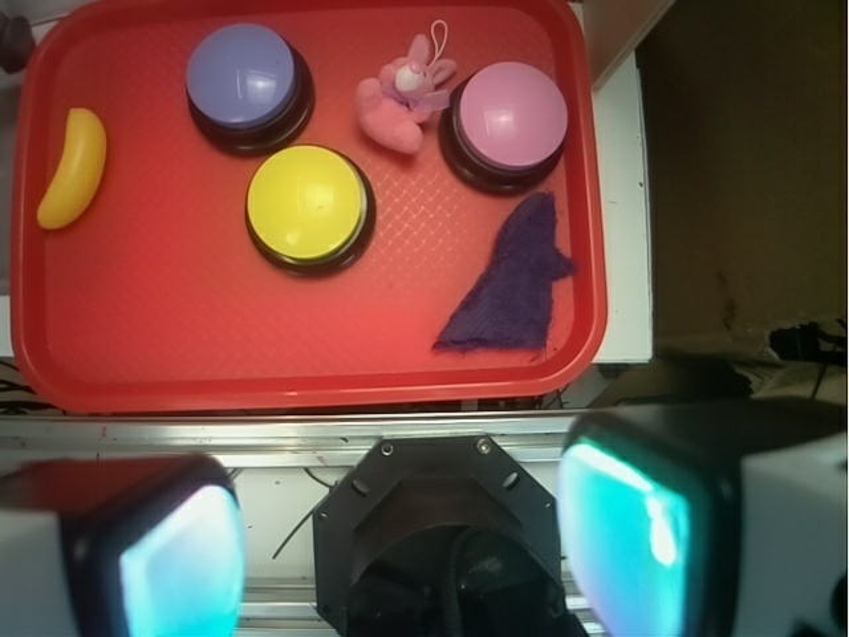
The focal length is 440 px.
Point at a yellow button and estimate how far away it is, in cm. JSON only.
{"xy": [308, 202], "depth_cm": 25.7}
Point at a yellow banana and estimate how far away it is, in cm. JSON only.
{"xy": [73, 165], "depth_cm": 27.5}
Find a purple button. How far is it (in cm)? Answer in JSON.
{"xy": [243, 74], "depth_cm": 26.6}
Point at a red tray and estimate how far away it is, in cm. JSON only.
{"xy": [161, 332], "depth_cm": 28.8}
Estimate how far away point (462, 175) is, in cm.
29.5
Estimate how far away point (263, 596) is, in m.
0.277
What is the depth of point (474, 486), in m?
0.242
